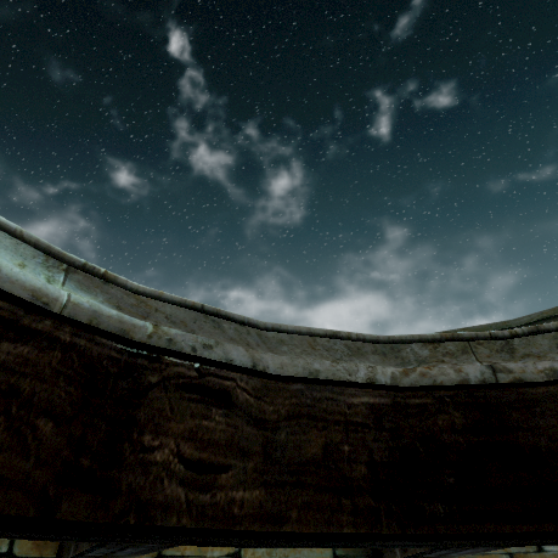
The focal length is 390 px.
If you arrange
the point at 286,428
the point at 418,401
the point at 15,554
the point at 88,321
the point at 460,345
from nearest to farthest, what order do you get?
the point at 88,321
the point at 286,428
the point at 418,401
the point at 460,345
the point at 15,554

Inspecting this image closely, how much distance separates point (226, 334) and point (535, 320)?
4.00m

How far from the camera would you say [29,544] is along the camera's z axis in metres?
2.96

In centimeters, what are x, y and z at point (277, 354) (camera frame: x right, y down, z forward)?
(-1, 27, 144)

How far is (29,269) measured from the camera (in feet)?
3.47

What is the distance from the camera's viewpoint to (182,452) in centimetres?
108

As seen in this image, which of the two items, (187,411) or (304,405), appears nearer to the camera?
(187,411)

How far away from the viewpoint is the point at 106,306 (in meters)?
1.18

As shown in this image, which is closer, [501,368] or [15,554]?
[501,368]

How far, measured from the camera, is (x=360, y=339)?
159 cm

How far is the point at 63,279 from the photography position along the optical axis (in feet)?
3.72

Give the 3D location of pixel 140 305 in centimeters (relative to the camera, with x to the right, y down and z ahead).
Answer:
(-46, 9, 128)

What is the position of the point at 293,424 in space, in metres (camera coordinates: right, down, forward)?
(0.04, 0.45, 1.28)

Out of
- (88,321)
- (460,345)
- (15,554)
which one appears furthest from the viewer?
(15,554)

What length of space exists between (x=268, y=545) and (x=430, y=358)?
850 mm

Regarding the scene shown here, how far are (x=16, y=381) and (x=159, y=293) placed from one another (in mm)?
510

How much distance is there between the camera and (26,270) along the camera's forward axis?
105cm

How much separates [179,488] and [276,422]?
0.35m

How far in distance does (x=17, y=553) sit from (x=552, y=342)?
11.7ft

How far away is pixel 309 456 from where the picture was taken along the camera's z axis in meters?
1.24

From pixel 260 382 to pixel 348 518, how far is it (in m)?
0.44

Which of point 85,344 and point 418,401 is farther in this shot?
point 418,401

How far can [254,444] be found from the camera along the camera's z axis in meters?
1.20
